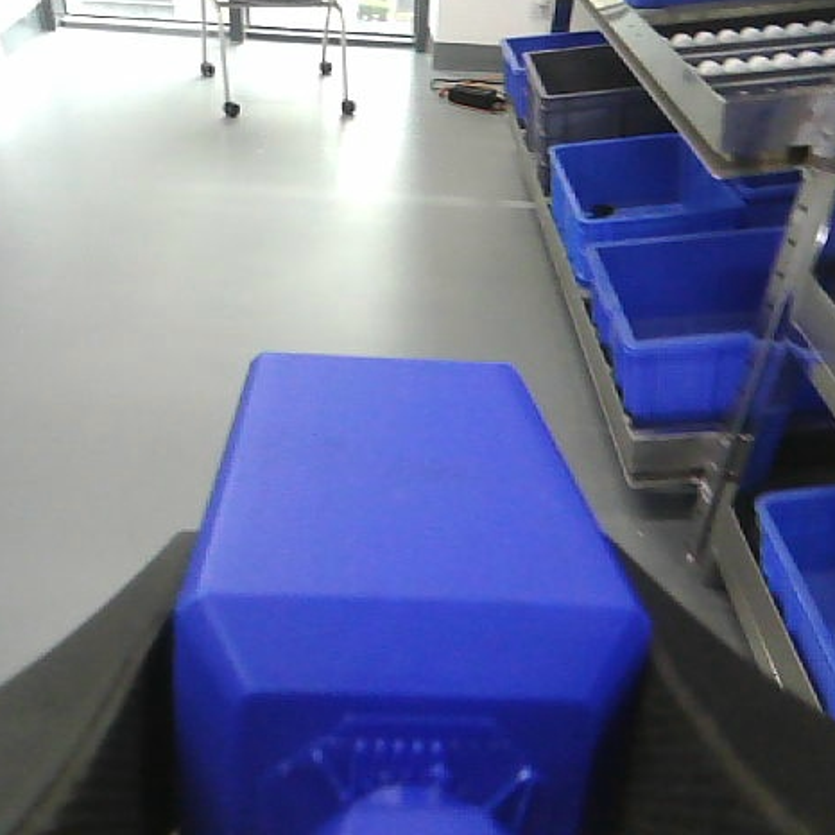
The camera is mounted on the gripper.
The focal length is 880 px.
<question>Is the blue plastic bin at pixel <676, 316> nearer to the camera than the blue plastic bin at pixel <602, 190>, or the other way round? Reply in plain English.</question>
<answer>It's the blue plastic bin at pixel <676, 316>.</answer>
